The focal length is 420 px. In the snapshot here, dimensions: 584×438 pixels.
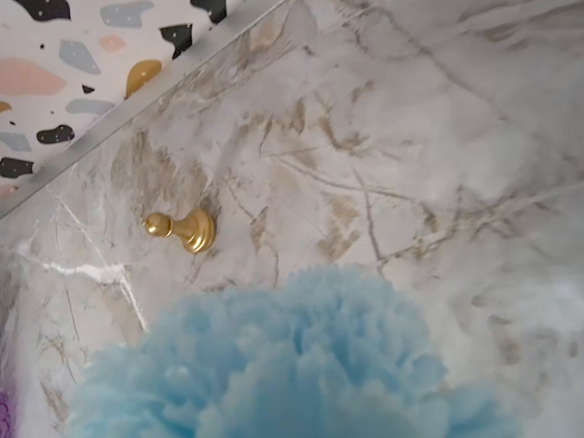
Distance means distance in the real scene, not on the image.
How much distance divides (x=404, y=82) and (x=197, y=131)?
0.14 m

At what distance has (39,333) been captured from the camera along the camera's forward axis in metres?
0.39

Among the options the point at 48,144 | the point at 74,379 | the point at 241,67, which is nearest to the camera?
the point at 241,67

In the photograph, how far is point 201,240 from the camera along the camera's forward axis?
0.25 m

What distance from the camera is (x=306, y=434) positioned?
0.08 meters

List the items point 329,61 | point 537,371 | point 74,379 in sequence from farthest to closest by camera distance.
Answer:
point 74,379
point 329,61
point 537,371

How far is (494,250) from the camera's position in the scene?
15.3 centimetres

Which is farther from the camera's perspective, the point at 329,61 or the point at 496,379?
the point at 329,61

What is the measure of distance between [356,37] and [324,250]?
3.88 inches

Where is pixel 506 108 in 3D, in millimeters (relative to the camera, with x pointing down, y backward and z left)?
(-39, -157, -80)

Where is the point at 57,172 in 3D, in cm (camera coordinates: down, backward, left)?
(-4.6, -44.4, 25.1)

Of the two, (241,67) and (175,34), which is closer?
(241,67)

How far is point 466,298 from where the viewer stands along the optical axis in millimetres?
157

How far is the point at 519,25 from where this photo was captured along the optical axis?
0.516 ft

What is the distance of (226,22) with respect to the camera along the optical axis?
29.6 cm

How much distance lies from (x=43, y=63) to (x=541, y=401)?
383 mm

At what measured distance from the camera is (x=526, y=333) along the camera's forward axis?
0.472ft

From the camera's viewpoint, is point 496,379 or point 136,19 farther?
point 136,19

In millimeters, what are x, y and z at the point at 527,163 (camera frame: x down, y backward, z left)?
(-19, -150, -84)

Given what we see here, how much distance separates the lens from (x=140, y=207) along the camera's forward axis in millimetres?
307

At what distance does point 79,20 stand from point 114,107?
105 millimetres

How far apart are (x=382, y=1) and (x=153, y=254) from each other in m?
0.20

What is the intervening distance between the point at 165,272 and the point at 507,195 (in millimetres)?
209
